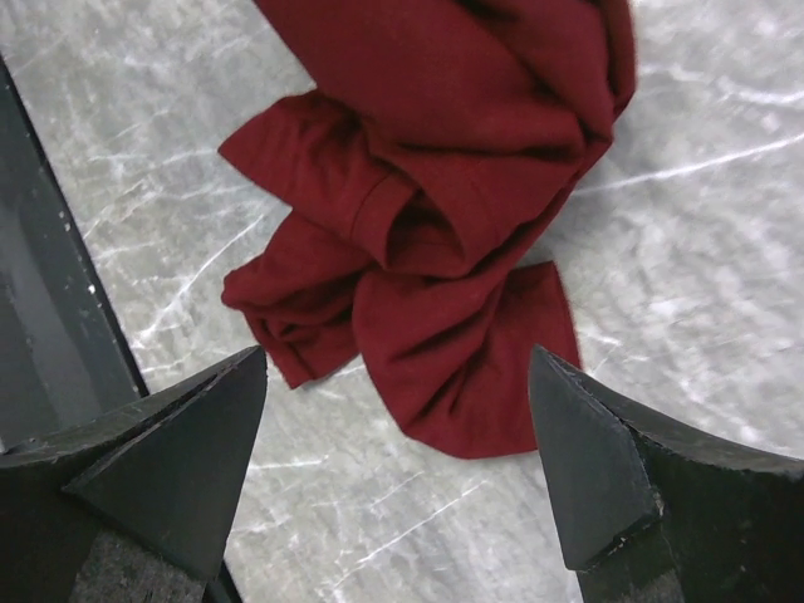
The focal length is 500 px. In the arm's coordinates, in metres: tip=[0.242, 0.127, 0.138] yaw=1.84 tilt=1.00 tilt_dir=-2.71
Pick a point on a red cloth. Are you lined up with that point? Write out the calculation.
Red cloth: pixel (456, 118)
Where the gripper would land if it went straight down: (448, 356)
Error right in the image ≈ 0.014 m
Error up in the image ≈ 0.092 m
Image right, in the arm's axes = (cos(yaw), sin(yaw)) = (cos(1.84), sin(1.84)) = (-0.266, 0.964)
Image up, in the arm's axes = (-sin(yaw), cos(yaw)) = (-0.964, -0.266)
Move = error right * image right + error up * image up = 0.014 * (-0.266, 0.964) + 0.092 * (-0.964, -0.266) = (-0.092, -0.011) m
Target = tip + move = (0.242, 0.127) + (-0.092, -0.011) = (0.150, 0.116) m
Length of the move = sqrt((-0.092)^2 + (-0.011)^2) = 0.093 m
Lined up (within 0.02 m)? 0.093 >= 0.02, so no
